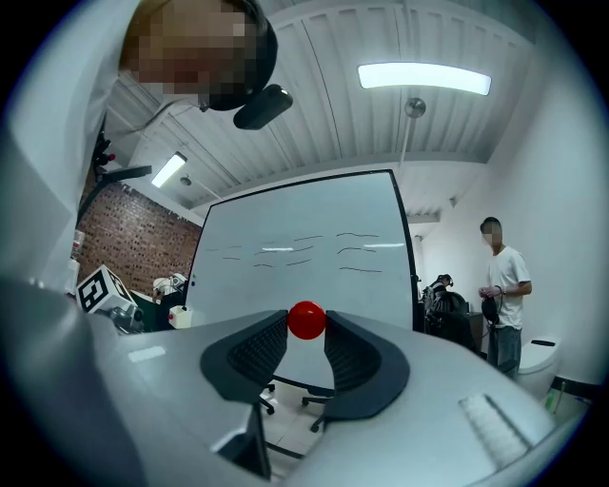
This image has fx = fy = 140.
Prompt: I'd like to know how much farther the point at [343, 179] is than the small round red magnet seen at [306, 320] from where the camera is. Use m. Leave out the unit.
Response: 0.563

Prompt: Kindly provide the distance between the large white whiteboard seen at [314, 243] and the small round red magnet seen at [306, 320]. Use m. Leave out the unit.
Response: 0.491

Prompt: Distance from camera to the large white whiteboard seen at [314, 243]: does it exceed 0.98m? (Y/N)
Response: N

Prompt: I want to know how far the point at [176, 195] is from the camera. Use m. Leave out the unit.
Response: 2.787

